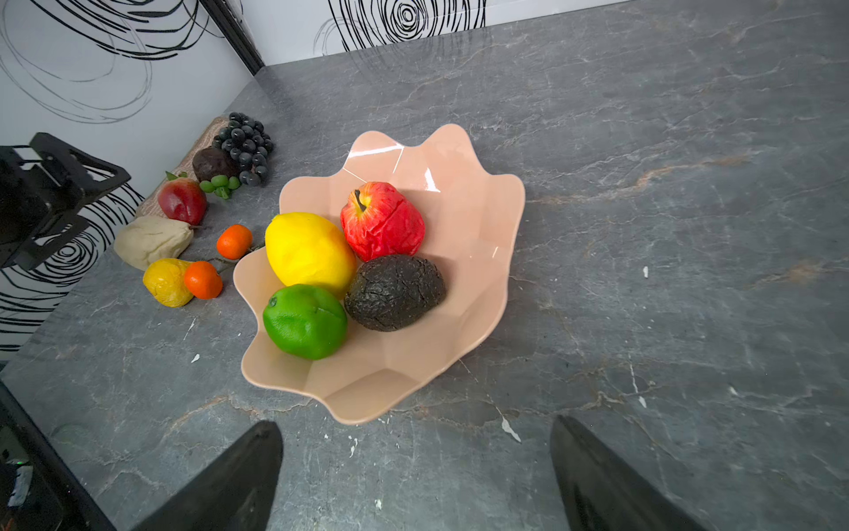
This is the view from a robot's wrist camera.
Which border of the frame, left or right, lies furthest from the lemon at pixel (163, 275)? Right.
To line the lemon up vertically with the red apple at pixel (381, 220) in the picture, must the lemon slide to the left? No.
